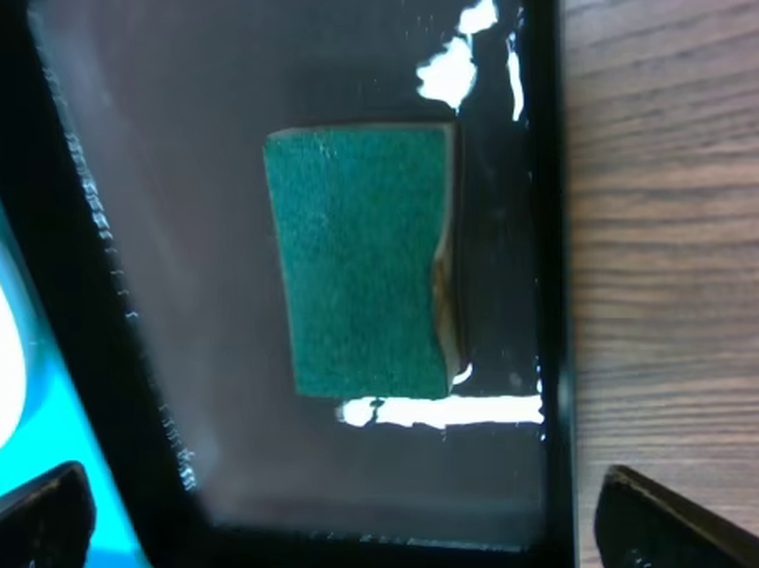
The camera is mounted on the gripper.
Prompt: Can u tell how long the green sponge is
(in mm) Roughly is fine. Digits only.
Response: 91

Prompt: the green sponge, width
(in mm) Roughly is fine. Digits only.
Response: 49

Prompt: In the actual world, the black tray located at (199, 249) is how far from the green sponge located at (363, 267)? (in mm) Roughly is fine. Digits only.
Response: 78

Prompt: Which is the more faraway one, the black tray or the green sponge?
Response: black tray

